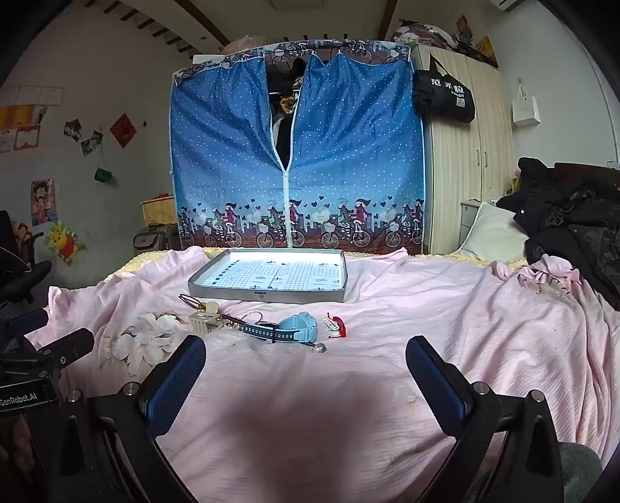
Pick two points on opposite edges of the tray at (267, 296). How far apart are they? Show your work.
Actual size ≈ 37.9 cm
Edges: (194, 273), (347, 277)
Size in pixels = √((347 − 194)² + (277 − 273)²) = 153 px
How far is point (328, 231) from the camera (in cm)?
127.2
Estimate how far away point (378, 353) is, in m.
0.305
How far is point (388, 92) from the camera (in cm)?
98.1
